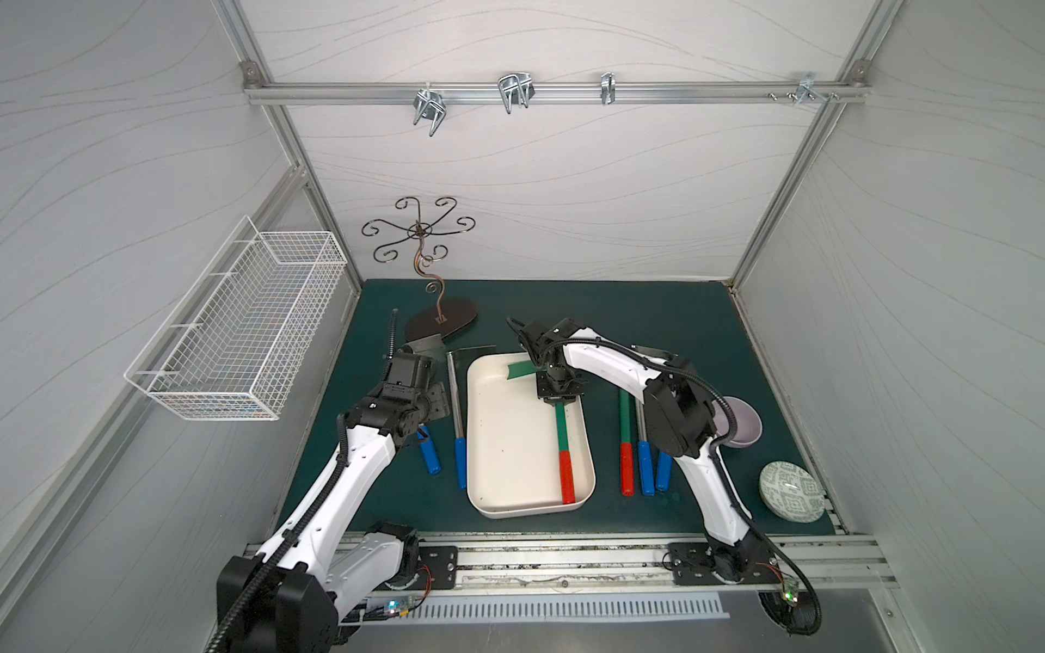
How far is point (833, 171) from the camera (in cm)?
89.1
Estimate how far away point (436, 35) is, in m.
0.762
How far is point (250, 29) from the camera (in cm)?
75.2
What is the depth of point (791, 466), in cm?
83.1
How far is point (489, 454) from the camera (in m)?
0.890
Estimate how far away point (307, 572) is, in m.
0.398
